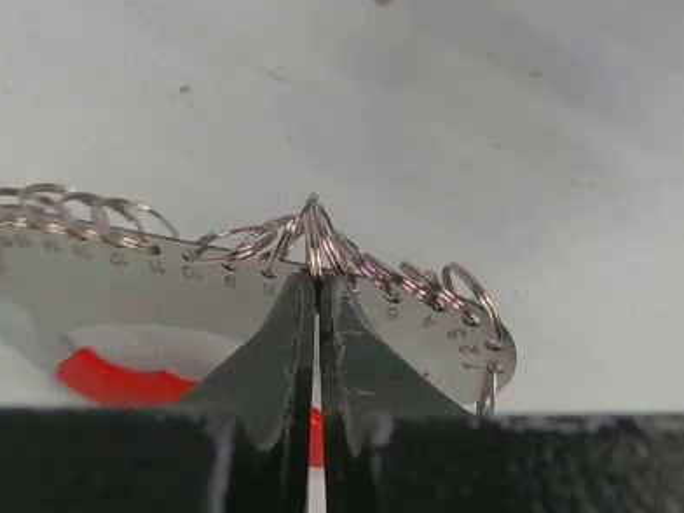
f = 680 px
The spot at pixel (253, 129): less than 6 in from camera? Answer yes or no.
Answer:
No.
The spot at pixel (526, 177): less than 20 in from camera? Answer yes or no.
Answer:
Yes.
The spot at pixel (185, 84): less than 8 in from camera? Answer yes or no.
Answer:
No.
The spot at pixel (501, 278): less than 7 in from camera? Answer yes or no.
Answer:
No.
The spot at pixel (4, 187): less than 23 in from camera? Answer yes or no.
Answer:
Yes.
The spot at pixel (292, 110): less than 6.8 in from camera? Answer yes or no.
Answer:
No.
